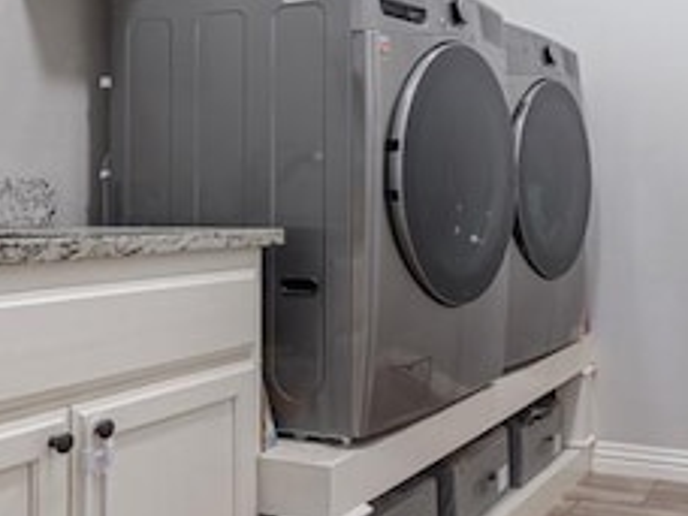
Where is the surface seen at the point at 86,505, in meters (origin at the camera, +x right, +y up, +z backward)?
(-0.34, -0.34, -1.37)

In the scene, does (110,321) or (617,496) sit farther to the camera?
(617,496)

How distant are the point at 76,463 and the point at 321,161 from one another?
0.65 metres

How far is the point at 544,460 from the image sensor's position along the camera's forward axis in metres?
2.65

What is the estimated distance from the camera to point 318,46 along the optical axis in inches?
65.9

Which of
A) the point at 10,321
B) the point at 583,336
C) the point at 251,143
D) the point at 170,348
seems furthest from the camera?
the point at 583,336

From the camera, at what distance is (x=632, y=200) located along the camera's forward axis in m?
2.83

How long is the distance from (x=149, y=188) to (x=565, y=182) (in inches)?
47.6

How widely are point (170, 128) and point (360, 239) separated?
1.70 ft

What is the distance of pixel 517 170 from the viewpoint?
227cm

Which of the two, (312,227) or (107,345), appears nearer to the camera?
(107,345)

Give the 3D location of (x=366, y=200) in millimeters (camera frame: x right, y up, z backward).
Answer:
(50, 108, -1644)

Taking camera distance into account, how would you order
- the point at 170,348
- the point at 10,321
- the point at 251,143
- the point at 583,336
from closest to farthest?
the point at 10,321 → the point at 170,348 → the point at 251,143 → the point at 583,336

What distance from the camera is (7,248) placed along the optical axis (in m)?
1.23

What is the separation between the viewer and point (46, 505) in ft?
4.31

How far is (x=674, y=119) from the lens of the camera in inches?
108

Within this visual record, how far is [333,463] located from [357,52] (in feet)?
2.44

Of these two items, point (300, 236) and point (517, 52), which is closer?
point (300, 236)

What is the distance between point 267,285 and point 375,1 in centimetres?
58

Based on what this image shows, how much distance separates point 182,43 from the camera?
1885mm

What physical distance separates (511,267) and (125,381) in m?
1.19

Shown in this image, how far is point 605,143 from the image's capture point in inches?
113

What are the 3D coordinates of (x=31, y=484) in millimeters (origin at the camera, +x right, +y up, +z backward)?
(-394, -293, -1294)
